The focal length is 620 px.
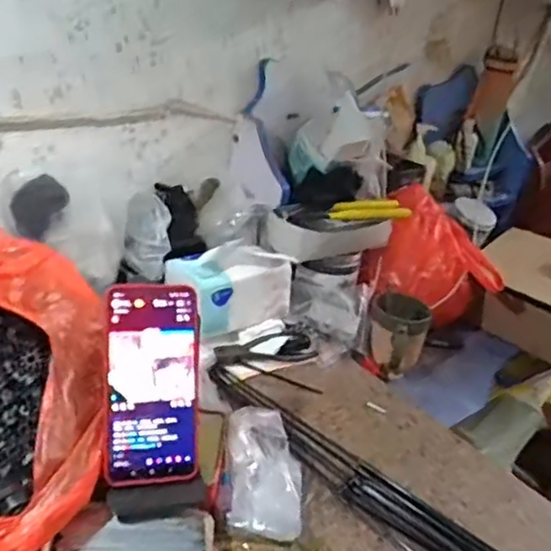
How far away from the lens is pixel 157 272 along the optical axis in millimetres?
789

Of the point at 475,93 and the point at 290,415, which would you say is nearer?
the point at 290,415

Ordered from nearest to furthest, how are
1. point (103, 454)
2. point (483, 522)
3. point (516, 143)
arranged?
1. point (103, 454)
2. point (483, 522)
3. point (516, 143)

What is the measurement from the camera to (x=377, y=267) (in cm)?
102.1

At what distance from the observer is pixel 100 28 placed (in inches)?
30.13

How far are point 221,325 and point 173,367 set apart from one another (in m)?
0.254

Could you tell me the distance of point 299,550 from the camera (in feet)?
1.816

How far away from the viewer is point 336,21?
3.264 feet

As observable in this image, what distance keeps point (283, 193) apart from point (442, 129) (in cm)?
54.2

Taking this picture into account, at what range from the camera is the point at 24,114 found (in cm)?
75.4

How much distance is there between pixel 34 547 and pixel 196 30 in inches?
26.42

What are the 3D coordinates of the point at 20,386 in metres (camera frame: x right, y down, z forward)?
(-0.222, 0.097, 0.542)

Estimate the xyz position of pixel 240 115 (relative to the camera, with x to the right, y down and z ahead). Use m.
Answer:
(-0.055, -0.249, 0.967)

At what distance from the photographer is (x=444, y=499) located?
64.3cm

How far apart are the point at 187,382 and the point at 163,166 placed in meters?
0.474

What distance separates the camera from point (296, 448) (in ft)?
2.181

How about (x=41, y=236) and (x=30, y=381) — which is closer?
(x=30, y=381)

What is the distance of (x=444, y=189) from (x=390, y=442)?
700mm

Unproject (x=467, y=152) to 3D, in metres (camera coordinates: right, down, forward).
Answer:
(0.415, -0.265, 1.337)

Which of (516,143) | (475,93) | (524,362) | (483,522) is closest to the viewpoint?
(483,522)

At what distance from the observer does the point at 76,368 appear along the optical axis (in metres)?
0.520

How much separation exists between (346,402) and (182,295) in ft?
1.044

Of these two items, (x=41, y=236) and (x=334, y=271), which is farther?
(x=334, y=271)
